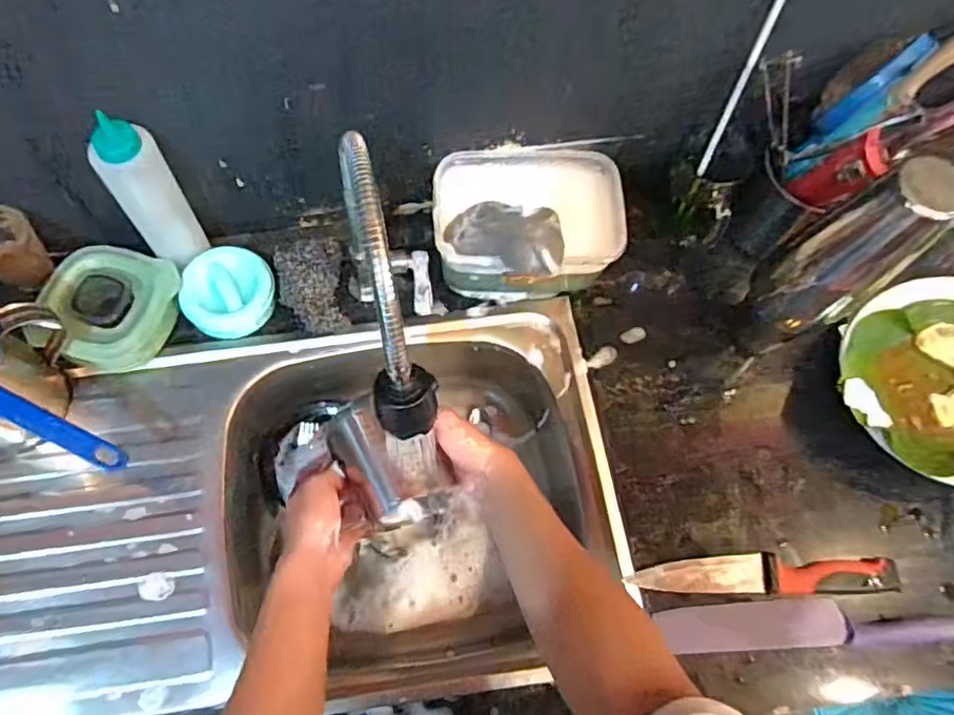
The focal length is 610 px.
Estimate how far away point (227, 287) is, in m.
0.67
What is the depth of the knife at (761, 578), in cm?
60.2
